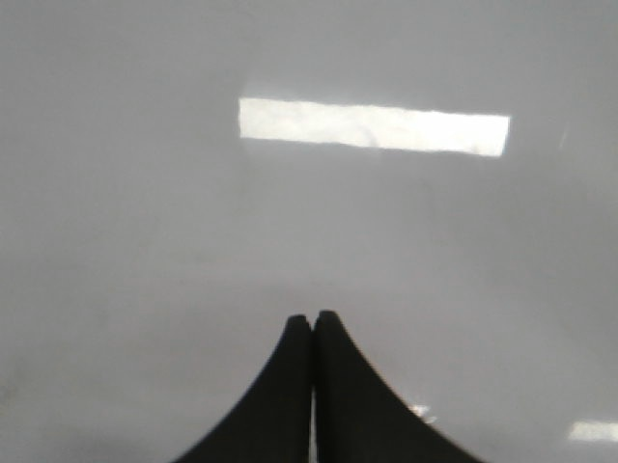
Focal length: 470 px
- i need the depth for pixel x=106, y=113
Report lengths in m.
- 0.218 m
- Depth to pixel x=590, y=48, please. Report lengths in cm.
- 22.4 cm
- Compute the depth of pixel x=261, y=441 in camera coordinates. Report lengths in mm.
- 66 mm
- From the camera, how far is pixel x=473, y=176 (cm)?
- 20.8 cm
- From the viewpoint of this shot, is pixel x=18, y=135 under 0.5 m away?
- yes
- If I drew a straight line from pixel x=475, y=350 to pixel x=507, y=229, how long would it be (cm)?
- 5.3 cm
